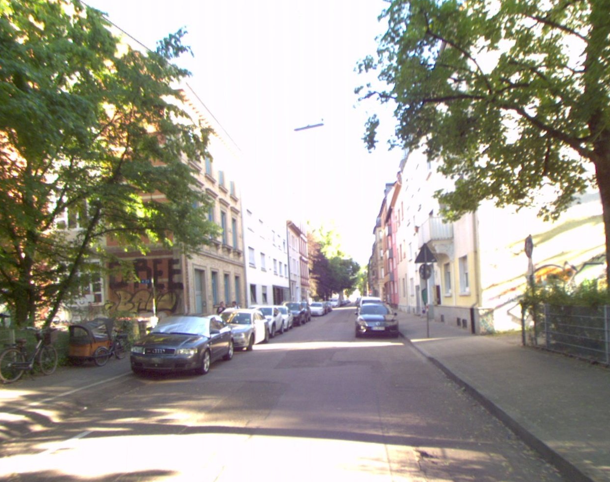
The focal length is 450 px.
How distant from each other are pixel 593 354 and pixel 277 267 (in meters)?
36.1

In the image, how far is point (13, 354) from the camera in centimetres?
1024

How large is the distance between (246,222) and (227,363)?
19930mm

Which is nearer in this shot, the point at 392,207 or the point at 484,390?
the point at 484,390

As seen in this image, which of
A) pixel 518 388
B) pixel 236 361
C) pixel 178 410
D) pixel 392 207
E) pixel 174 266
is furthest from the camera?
pixel 392 207

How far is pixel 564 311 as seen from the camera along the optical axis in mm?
8882

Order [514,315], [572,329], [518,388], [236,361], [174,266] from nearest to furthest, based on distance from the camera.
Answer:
[518,388] → [572,329] → [236,361] → [514,315] → [174,266]

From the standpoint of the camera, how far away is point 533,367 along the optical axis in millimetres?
8652

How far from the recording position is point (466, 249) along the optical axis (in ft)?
56.6

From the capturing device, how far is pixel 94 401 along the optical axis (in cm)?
845

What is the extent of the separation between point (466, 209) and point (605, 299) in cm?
411

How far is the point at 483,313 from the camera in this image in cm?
1482

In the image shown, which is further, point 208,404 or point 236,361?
point 236,361

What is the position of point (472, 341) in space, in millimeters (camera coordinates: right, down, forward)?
(5483, 3271, 13926)

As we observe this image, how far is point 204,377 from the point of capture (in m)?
10.6

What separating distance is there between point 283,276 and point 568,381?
39.6m

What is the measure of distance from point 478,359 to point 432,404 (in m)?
4.09

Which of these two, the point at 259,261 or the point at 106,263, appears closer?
the point at 106,263

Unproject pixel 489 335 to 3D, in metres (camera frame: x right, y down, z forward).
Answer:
(6.36, 3.24, 14.67)

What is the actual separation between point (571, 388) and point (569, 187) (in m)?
4.90

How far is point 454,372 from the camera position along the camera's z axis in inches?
355

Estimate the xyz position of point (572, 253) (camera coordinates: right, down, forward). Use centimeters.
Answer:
(921, 43, 1488)

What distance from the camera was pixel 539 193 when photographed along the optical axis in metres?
12.3
